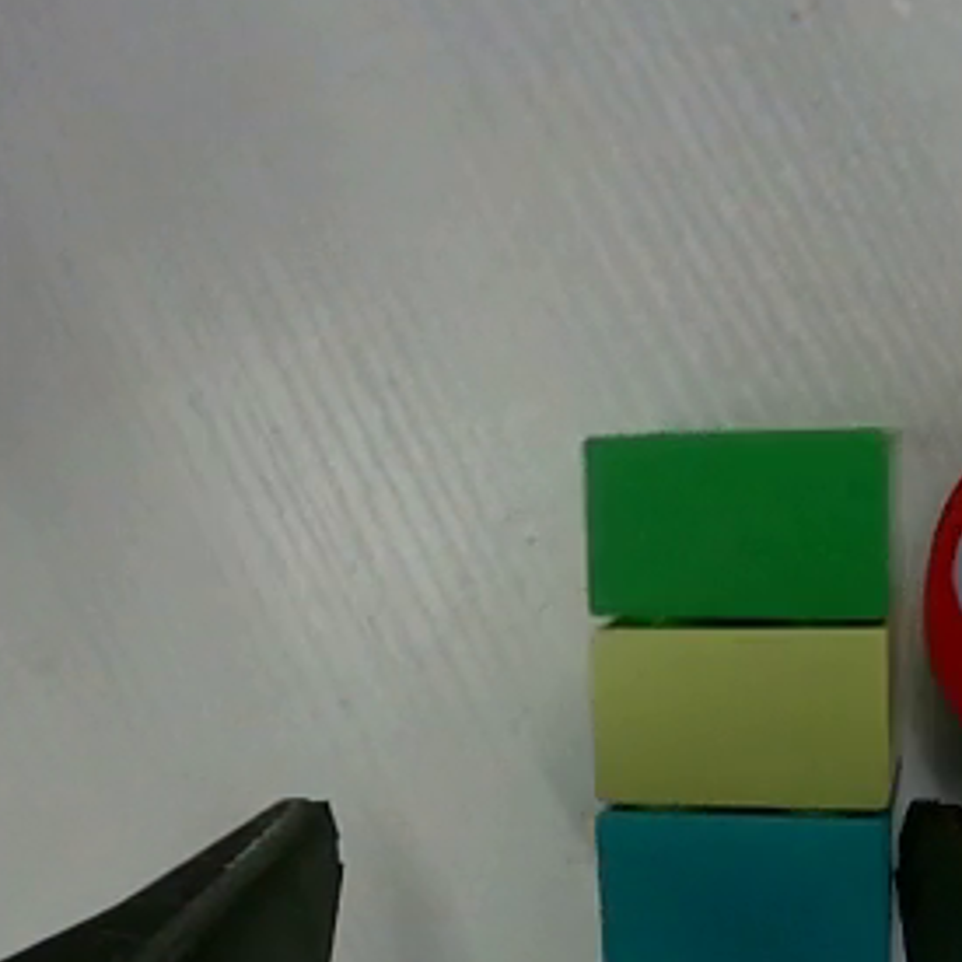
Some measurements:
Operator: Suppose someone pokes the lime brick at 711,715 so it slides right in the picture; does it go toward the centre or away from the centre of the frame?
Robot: Away from the centre.
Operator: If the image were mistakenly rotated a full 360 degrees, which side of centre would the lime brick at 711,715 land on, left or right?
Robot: Right.
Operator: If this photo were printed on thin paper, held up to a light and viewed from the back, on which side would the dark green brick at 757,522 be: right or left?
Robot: Left.
